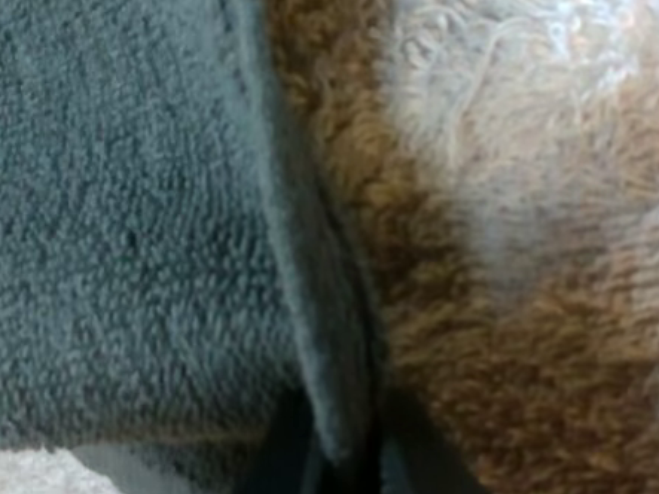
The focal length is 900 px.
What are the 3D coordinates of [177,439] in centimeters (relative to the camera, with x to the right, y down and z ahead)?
(-2.3, 2.9, 13.7)

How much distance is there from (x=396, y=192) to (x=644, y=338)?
1.41 inches

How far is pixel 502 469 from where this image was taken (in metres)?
0.12

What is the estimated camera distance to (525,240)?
115mm

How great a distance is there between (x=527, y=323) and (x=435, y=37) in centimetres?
3.8

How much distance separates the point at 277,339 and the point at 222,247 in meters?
0.02

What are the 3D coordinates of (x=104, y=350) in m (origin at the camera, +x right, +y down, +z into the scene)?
(-0.034, 0.016, 0.137)

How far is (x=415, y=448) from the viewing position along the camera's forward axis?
0.305 ft

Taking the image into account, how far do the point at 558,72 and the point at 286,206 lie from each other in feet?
0.12

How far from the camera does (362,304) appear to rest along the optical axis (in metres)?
0.12

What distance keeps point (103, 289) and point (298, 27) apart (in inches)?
1.96

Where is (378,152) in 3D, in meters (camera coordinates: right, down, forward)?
(0.007, -0.013, 0.121)

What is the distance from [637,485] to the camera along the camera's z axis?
11.4 cm

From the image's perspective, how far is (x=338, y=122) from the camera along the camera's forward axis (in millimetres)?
123

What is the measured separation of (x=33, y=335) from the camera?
5.66 inches

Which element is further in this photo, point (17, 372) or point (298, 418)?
point (17, 372)

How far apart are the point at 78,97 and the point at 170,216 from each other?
27 mm

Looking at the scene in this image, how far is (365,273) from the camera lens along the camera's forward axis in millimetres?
121

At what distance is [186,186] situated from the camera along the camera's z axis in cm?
13.2
